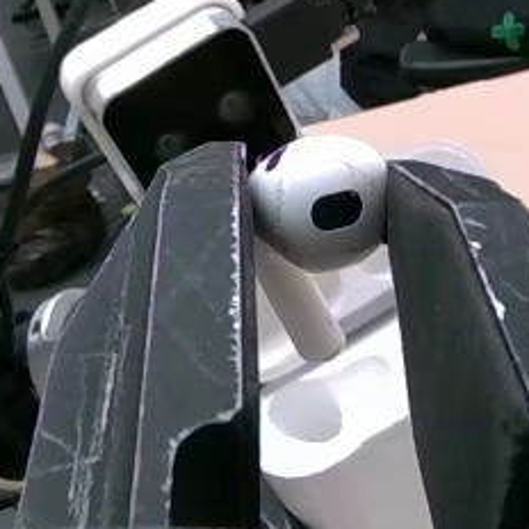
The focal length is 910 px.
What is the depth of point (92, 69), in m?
0.211
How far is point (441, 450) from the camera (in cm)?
7.7
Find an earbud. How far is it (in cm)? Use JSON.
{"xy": [320, 192], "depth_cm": 9.9}
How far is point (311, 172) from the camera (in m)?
0.099
